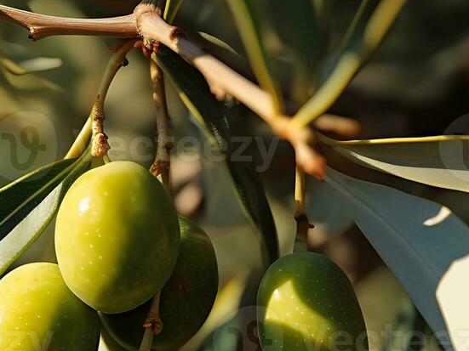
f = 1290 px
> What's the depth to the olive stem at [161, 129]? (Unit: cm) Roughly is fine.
About 18 centimeters.
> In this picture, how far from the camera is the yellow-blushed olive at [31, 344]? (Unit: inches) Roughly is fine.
Close to 7 inches.
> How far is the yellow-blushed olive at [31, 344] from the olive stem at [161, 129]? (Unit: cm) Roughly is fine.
I get 4 centimeters.
